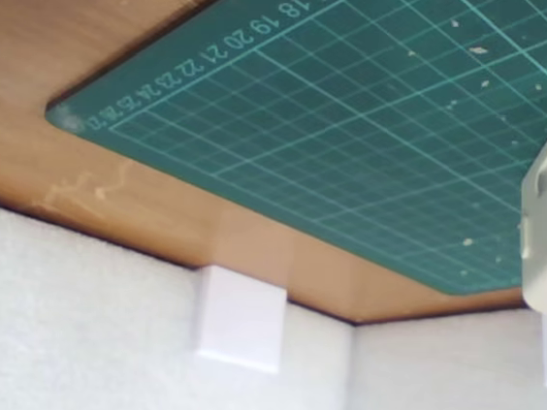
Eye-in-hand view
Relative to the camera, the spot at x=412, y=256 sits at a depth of forty-one centimetres.
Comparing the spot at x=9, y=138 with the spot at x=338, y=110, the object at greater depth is the spot at x=9, y=138.
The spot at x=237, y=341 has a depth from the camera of forty-nine centimetres.
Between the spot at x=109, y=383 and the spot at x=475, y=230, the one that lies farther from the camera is the spot at x=109, y=383.
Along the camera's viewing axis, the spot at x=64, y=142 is thirty-four centimetres out.
